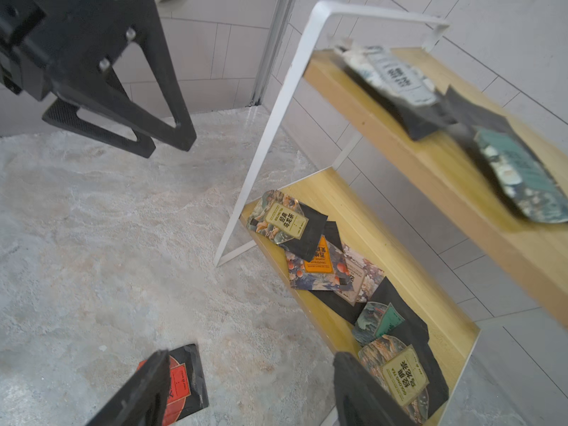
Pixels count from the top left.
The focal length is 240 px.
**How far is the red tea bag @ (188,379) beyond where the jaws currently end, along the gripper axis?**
5.7 inches more.

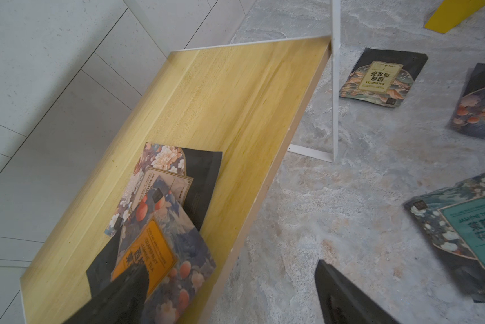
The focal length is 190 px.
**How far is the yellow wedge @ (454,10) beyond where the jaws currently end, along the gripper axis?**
10.0 inches more.

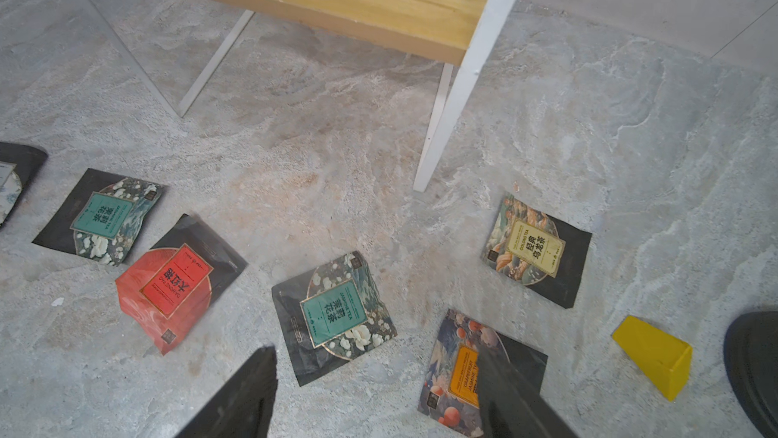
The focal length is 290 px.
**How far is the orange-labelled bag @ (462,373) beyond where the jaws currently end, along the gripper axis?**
3.6 inches more.

